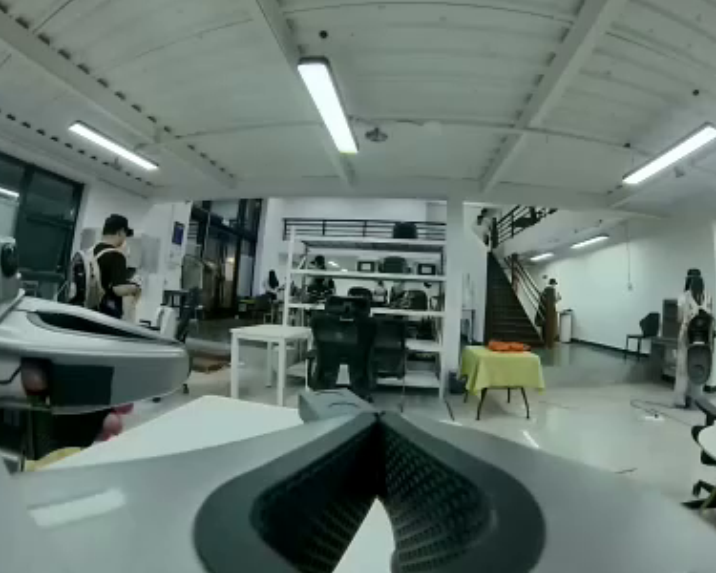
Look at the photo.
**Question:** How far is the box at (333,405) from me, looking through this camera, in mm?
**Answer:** 717 mm

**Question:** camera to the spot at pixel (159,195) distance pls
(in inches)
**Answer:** 177.4 in

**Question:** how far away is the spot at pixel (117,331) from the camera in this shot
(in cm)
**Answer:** 14.3 cm

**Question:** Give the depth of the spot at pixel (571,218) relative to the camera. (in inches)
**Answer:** 175.4 in

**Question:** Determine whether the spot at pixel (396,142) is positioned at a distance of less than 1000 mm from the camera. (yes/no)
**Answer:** No

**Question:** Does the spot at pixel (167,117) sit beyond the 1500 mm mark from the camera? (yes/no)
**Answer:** Yes

